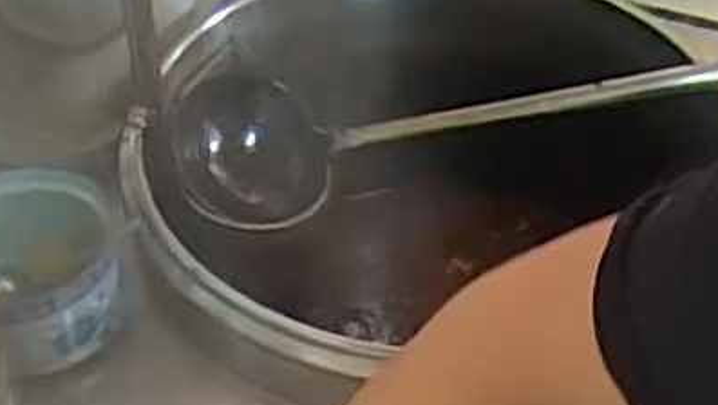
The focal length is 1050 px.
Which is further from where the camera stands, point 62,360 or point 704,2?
point 704,2

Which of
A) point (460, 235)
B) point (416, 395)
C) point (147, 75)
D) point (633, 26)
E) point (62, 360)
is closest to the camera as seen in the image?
point (416, 395)

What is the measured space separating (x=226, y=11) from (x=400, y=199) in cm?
31.9

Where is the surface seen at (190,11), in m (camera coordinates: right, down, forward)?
(-0.142, -0.164, 0.935)

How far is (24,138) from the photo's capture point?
2.457 feet

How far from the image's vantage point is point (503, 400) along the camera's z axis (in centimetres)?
43.0

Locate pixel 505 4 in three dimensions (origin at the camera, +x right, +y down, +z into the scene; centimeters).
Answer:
(13.6, -18.3, 97.2)

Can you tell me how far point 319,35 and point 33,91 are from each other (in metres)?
0.292

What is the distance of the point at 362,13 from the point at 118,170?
0.281 metres

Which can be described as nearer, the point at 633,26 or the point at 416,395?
the point at 416,395

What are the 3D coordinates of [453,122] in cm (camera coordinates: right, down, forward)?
(7.6, -6.5, 84.8)

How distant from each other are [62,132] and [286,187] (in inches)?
6.77

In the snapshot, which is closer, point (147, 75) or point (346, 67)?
point (147, 75)

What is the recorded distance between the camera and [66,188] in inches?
29.32

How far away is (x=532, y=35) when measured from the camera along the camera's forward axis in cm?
97.7

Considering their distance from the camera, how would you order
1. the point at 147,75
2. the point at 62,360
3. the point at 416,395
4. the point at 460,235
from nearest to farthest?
the point at 416,395, the point at 62,360, the point at 147,75, the point at 460,235

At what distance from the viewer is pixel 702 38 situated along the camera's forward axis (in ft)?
3.357

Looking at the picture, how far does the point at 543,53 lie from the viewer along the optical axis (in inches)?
38.78

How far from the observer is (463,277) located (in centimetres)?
110.3

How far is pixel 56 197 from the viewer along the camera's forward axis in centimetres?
74.3

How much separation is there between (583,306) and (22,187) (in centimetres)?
45.0

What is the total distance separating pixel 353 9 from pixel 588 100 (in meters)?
0.253

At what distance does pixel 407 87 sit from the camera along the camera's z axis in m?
1.000
